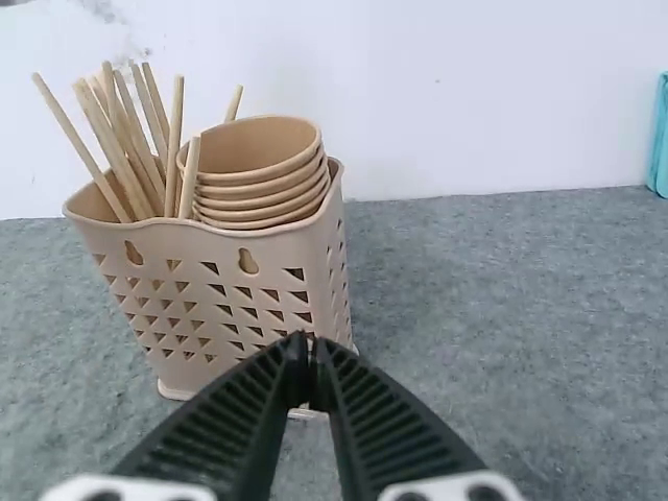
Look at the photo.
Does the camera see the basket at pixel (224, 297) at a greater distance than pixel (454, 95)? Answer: Nope.
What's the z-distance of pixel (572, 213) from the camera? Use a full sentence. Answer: From the lens, pixel (572, 213) is about 41.9 cm away.
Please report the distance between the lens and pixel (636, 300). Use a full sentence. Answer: The distance between the lens and pixel (636, 300) is 33.4 cm.
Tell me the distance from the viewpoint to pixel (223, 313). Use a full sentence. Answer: Looking through the camera, pixel (223, 313) is about 26.6 cm away.
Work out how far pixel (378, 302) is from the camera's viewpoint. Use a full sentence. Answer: Relative to the camera, pixel (378, 302) sits at a depth of 37.2 cm.
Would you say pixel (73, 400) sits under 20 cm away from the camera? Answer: Nope.
